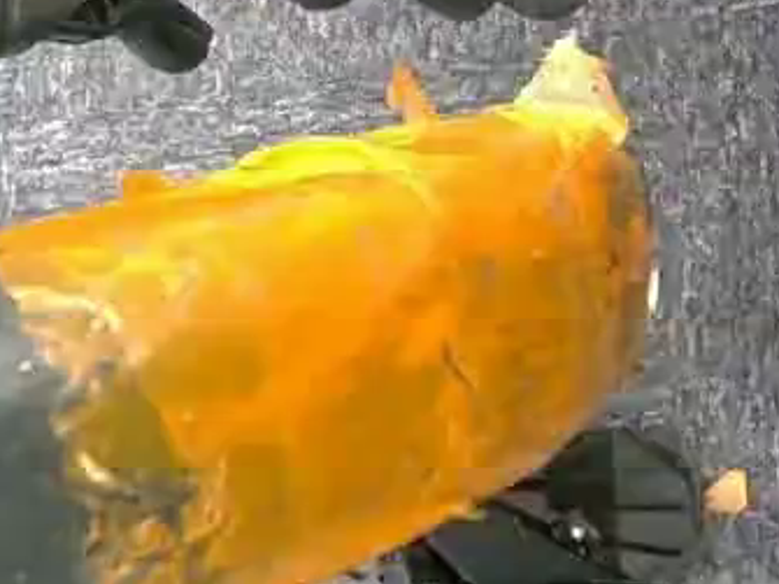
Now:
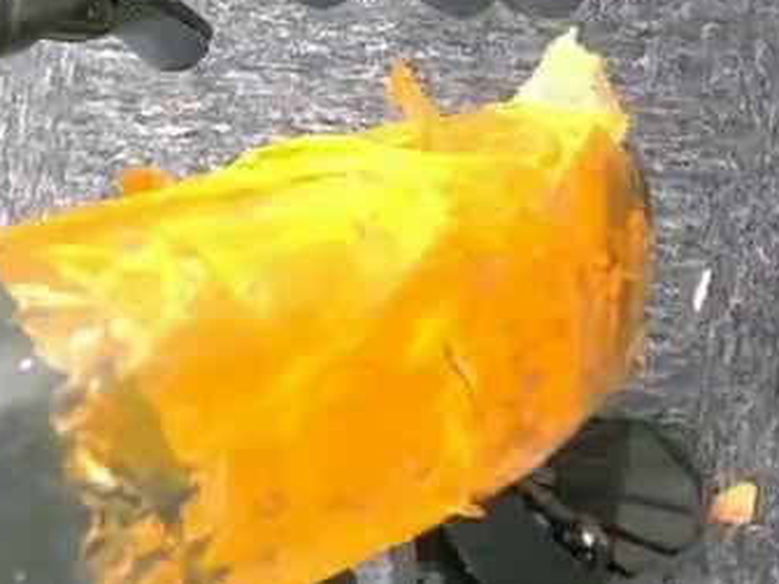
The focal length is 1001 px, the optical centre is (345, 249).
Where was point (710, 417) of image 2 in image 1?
[686, 412]
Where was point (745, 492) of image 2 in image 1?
[735, 479]
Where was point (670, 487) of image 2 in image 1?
[662, 488]
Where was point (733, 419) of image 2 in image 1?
[709, 410]
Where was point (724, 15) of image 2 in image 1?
[622, 27]
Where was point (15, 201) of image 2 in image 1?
out of view
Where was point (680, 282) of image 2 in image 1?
hidden
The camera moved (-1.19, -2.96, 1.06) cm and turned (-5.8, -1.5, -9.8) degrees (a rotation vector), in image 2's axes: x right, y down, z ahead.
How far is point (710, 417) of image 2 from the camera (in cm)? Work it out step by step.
Match in image 1: (686, 412)
Lens distortion: small
Without the rotation = (686, 412) rotated by (5.8, 1.5, 9.8) degrees = (686, 368)
Disparity in y = 368 - 417 = -49 px
Pixels from centre = 368 - 249 = 119 px
Depth = (focal length · move down - pixels from centre · move ahead) / disparity = (1001 · (-2.96) - 119 · 1.06) / (-49) = (-2962.96 - 126.14) / (-49) = -3089.1 / (-49) = 63.0 cm
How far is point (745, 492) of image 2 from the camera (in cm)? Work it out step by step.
Match in image 1: (735, 479)
Lens distortion: small
Without the rotation = (735, 479) rotated by (5.8, 1.5, 9.8) degrees = (721, 441)
Disparity in y = 441 - 492 = -51 px
Pixels from centre = 441 - 249 = 192 px
Depth = (focal length · move down - pixels from centre · move ahead) / disparity = (1001 · (-2.96) - 192 · 1.06) / (-51) = (-2962.96 - 203.52) / (-51) = -3166.48 / (-51) = 62.1 cm
